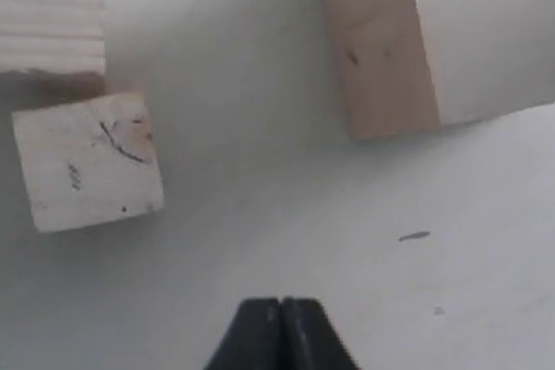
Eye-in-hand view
Operator: Would the robot find the small cube located at (86, 154) too wide for its fingers, which open to 2 cm? Write 1 for yes and 0 for no.
Robot: 1
Operator: Say right or left: which way should the small cube located at (86, 154) move to be centred horizontally in this photo?
Robot: right
